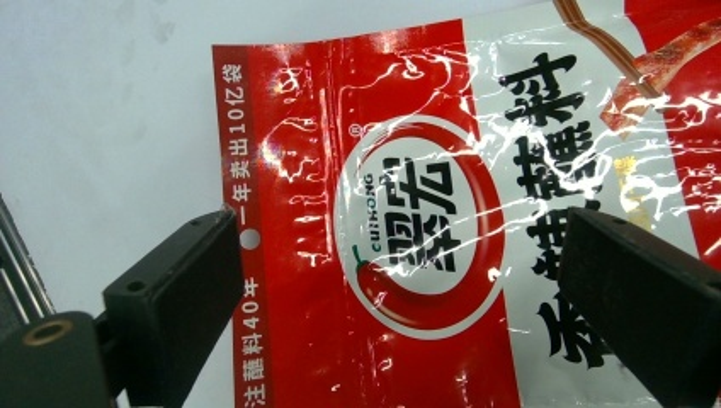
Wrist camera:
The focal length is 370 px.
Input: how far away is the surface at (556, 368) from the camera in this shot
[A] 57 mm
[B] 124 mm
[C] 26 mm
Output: [B]
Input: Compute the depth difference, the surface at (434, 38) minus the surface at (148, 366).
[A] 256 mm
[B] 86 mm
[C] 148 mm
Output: [B]
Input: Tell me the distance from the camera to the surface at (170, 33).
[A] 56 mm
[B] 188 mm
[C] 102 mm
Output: [B]
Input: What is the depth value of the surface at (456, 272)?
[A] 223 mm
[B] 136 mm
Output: [B]
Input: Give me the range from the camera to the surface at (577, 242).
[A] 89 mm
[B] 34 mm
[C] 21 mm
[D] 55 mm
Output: [A]
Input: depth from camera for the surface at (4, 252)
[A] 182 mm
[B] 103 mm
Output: [A]
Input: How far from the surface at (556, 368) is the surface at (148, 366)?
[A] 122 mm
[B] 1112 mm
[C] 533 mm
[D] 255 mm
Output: [A]
